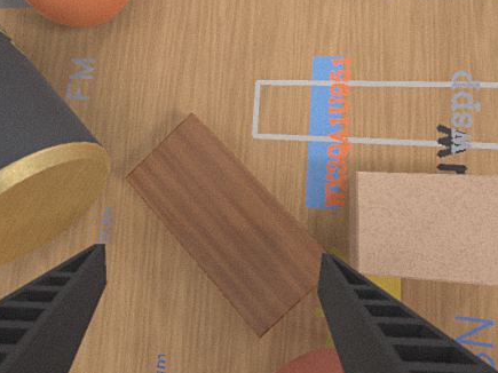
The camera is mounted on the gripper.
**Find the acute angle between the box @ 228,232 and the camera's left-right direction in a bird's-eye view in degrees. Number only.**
47

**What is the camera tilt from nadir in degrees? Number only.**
8

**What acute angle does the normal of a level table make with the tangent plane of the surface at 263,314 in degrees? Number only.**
90

